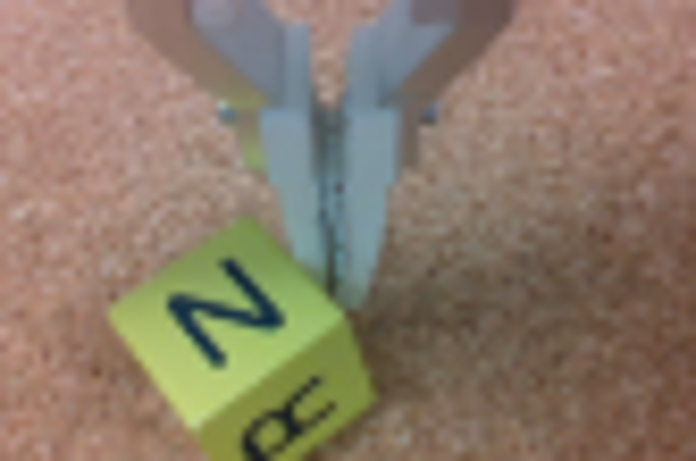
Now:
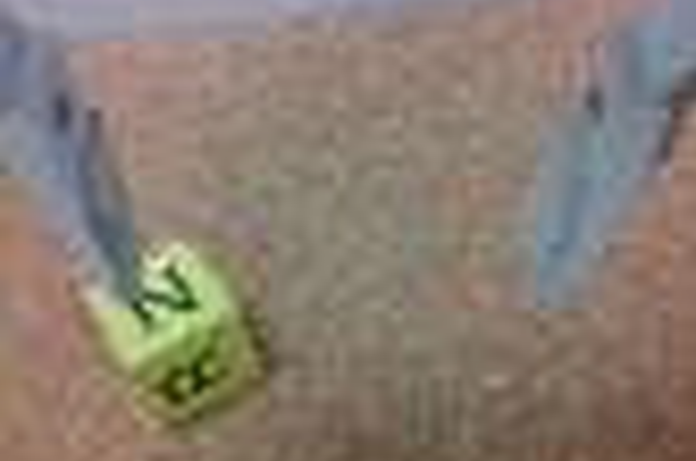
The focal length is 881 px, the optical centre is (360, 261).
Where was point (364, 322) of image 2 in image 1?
[498, 328]
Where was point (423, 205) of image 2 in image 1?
[546, 159]
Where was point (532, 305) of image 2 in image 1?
out of view
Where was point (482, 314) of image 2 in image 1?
[668, 304]
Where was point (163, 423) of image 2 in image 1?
out of view
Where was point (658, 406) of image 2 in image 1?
out of view
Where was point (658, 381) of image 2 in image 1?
out of view
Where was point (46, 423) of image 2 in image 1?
out of view
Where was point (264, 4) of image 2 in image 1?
out of view
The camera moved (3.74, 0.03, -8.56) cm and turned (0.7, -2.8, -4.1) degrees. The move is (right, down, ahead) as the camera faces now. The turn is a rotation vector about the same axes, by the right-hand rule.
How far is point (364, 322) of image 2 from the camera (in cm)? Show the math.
Same point in image 1: (498, 328)
Lens distortion: small
Corrected for the turn = (498, 328) rotated by (-0.7, 2.8, 4.1) degrees = (537, 351)
Shift in x = 537 − 364 = 173 px
Pixels from centre = 537 − 360 = 177 px
Depth = (focal length × move right − pixels from centre × move ahead) ÷ shift = (881 × 3.74 − 177 × (-8.56)) ÷ 173 = (3294.94 − (-1515.12)) ÷ 173 = 4810.06 ÷ 173 = 27.8 cm
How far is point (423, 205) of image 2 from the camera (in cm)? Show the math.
Same point in image 1: (546, 159)
Lens distortion: small
Corrected for the turn = (546, 159) rotated by (-0.7, 2.8, 4.1) degrees = (598, 184)
Shift in x = 598 − 423 = 175 px
Pixels from centre = 598 − 360 = 238 px
Depth = (focal length × move right − pixels from centre × move ahead) ÷ shift = (881 × 3.74 − 238 × (-8.56)) ÷ 175 = (3294.94 − (-2037.28)) ÷ 175 = 5332.22 ÷ 175 = 30.5 cm
